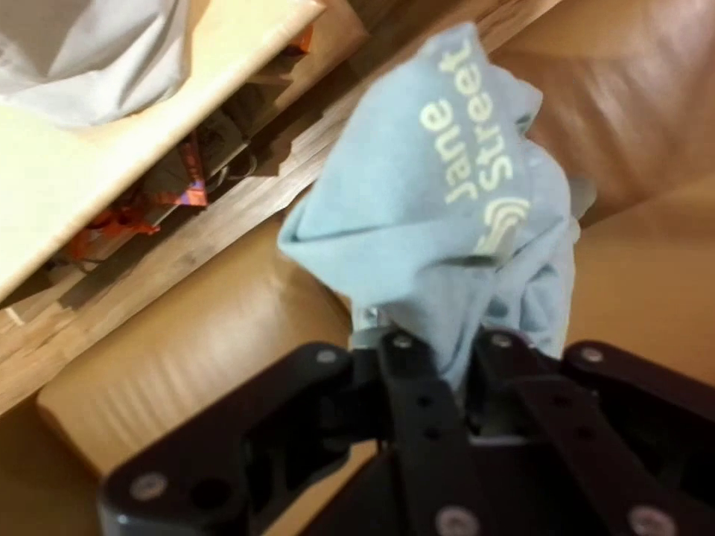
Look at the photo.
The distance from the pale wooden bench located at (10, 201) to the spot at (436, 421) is 91.1cm.
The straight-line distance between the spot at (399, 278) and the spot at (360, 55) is 104.4cm.
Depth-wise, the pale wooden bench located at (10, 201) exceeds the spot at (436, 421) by 71.7cm.
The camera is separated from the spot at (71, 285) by 127.6cm.
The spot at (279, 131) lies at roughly 116.1cm from the camera.
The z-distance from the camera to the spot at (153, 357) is 83.2cm.
